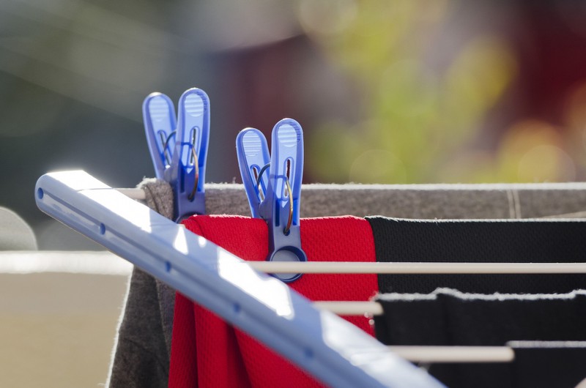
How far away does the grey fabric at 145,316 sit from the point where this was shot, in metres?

Roughly 0.464 m

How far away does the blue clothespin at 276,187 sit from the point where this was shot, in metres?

Roughly 0.425 m

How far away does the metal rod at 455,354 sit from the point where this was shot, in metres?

Roughly 0.371 m

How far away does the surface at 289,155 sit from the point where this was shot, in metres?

Roughly 0.427 m

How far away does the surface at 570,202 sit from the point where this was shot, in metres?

Roughly 0.568 m

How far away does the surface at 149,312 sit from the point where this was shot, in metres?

Roughly 0.466 m

